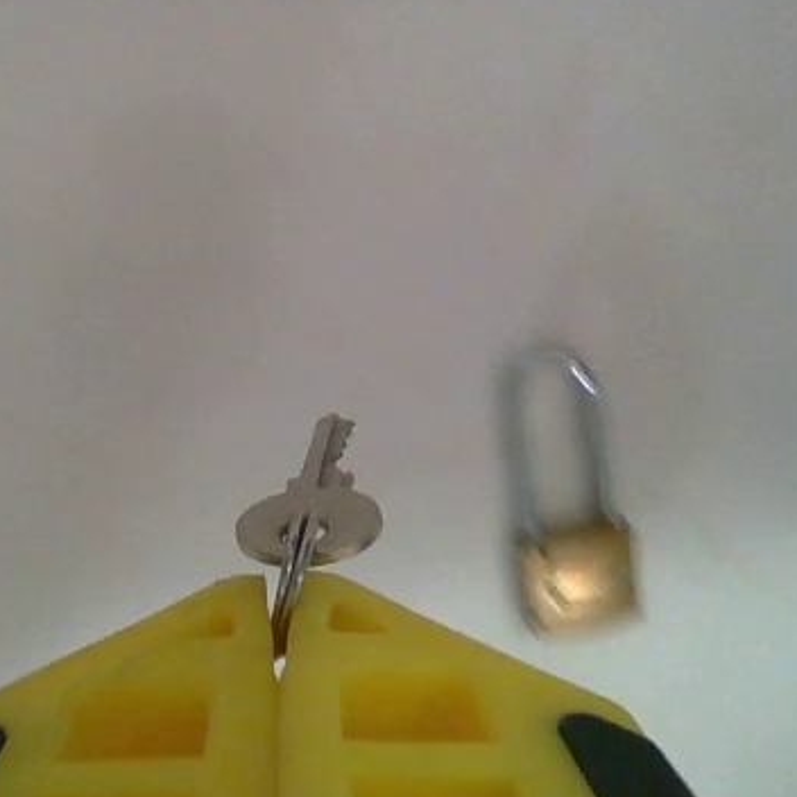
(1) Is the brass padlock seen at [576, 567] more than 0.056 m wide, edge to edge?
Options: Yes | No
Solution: No
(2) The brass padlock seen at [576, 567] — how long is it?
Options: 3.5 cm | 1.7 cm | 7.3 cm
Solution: 7.3 cm
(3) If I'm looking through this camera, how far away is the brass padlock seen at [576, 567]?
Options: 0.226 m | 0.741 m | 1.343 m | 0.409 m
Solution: 0.226 m
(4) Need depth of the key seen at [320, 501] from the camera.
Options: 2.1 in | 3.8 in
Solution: 3.8 in
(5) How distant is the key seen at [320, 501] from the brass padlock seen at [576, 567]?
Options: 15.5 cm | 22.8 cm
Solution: 15.5 cm
